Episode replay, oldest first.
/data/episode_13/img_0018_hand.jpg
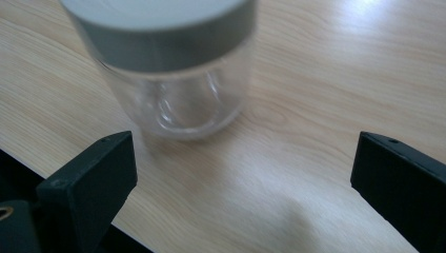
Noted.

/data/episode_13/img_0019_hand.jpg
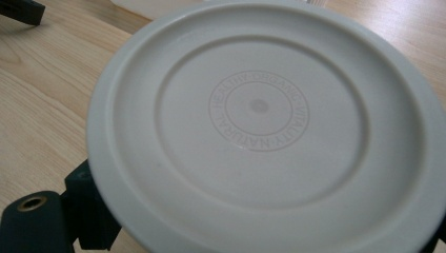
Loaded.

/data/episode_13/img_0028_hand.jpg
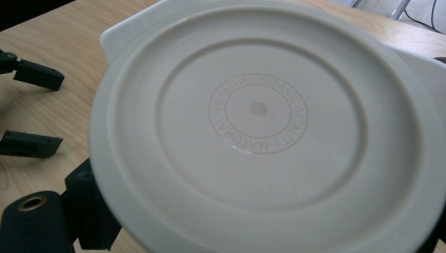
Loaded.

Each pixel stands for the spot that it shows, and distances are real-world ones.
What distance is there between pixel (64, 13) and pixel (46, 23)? 1.4 inches
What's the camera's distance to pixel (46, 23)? 13.9 inches
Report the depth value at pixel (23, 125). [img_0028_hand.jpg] 9.3 inches
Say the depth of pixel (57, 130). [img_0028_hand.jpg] 9.2 inches
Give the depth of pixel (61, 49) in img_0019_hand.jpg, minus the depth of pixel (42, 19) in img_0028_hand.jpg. -5.6 inches
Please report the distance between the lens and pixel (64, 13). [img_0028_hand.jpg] 14.7 inches
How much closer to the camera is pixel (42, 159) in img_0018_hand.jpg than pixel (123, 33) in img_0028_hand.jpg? 1.8 inches
